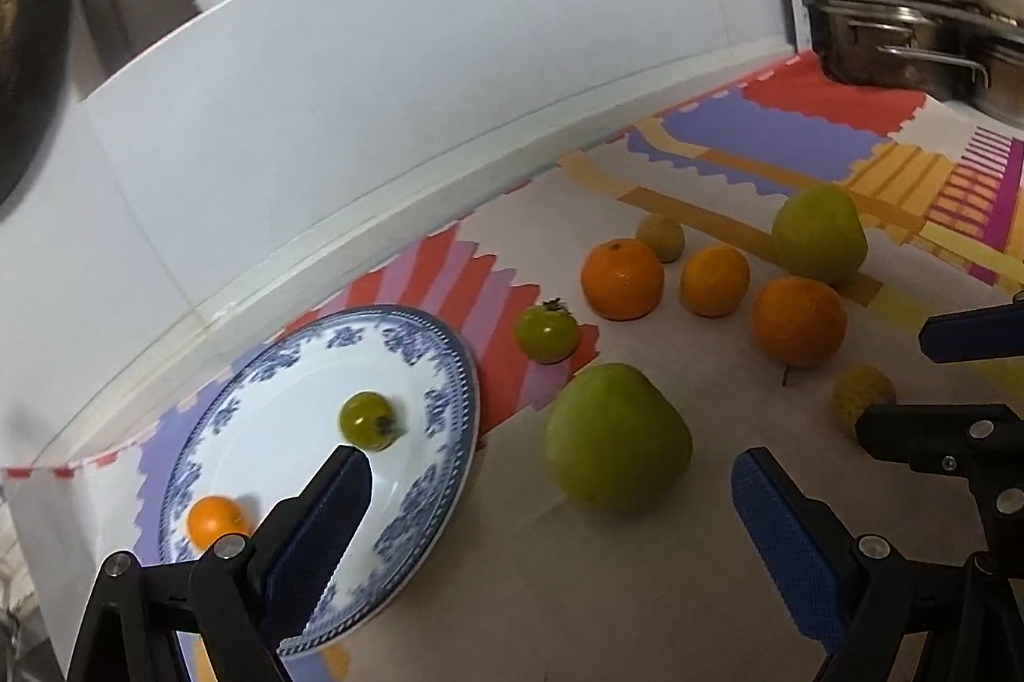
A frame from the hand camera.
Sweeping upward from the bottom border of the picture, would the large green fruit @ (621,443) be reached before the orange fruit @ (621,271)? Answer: yes
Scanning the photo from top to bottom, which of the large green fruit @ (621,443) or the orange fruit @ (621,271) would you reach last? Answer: the large green fruit
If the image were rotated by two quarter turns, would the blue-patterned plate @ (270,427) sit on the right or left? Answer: right
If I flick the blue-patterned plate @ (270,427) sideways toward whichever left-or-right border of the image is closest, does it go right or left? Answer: left
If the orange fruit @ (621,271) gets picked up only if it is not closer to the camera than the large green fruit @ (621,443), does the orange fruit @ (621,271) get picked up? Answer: yes
